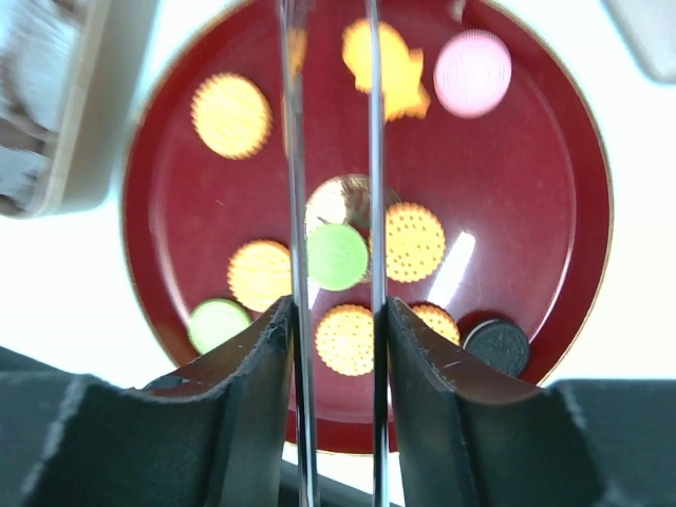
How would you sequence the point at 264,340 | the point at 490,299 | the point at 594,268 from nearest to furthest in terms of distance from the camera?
1. the point at 264,340
2. the point at 594,268
3. the point at 490,299

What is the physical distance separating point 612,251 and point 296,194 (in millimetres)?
207

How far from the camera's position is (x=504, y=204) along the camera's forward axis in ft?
0.858

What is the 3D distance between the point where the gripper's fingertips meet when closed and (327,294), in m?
0.130

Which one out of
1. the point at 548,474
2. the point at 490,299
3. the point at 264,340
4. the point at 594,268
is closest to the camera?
the point at 548,474

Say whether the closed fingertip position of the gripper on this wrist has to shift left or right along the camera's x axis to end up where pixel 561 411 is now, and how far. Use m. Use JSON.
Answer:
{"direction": "right", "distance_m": 0.019}

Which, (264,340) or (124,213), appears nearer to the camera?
(264,340)

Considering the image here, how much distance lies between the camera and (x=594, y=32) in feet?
0.793

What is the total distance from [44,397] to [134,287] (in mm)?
260

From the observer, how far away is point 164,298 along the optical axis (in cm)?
28.6

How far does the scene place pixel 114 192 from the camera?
0.285 metres

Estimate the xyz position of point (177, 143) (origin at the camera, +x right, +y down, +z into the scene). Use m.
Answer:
(-0.108, -0.074, 0.270)

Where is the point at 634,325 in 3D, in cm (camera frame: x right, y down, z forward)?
(19.4, 4.6, 27.1)

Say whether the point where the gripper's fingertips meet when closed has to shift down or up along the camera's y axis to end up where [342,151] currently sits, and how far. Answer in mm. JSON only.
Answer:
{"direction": "up", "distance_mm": 84}

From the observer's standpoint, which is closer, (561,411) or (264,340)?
(561,411)

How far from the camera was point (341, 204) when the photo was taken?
26.9cm

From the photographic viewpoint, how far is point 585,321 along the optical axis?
0.247 metres

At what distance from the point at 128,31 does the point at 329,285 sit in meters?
0.196

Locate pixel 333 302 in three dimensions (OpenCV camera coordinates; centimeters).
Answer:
(-0.7, 3.1, 27.9)

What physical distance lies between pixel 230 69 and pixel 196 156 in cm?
5.9

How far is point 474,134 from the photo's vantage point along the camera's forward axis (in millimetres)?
255

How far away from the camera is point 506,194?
260 mm

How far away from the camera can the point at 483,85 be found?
0.244 m

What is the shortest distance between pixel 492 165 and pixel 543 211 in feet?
0.145

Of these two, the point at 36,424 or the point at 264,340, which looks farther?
the point at 264,340

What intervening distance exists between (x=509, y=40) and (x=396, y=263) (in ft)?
0.475

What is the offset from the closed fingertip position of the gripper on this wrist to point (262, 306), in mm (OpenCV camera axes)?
(-52, 17, 127)
